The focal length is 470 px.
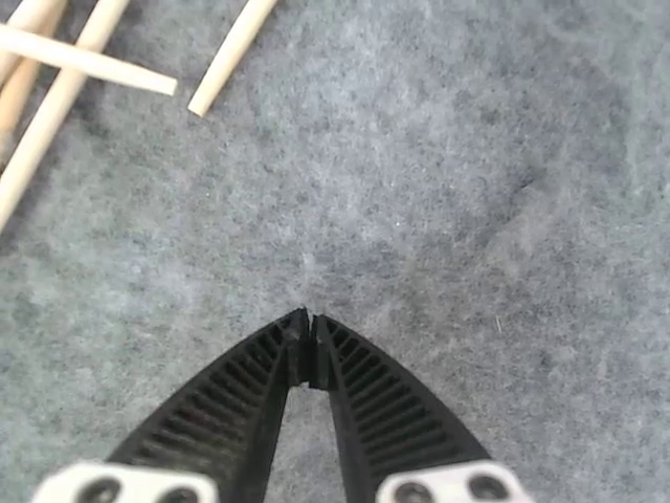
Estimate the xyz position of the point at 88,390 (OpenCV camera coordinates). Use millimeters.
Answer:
(-71, 38, 131)

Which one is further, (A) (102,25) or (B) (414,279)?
(B) (414,279)

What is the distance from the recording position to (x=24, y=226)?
124 mm

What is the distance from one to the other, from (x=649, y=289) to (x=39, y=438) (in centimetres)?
19.1

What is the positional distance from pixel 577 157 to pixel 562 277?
0.124 feet

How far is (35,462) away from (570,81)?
0.629ft

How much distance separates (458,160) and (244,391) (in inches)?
3.59

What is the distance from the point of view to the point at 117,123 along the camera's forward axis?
0.126 metres

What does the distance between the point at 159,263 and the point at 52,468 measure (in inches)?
2.56

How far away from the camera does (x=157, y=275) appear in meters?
0.131

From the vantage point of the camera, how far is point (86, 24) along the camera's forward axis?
118 millimetres

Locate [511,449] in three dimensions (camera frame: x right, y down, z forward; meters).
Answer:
(0.054, 0.064, 0.153)

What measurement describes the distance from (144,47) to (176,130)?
23 millimetres

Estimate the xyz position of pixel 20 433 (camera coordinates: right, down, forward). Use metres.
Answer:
(-0.090, 0.050, 0.130)

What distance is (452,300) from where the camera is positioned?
14.6 centimetres

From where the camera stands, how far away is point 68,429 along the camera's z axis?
0.432 ft

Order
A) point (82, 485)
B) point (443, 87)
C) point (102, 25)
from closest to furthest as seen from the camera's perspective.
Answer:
point (82, 485), point (102, 25), point (443, 87)

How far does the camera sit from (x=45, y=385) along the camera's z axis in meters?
0.129

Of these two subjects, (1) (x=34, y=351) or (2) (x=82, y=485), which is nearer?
(2) (x=82, y=485)

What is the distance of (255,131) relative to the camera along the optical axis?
0.133 meters

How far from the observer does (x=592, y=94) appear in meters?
0.147

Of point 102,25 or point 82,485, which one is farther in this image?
point 102,25

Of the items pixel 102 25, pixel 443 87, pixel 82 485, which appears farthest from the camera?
pixel 443 87
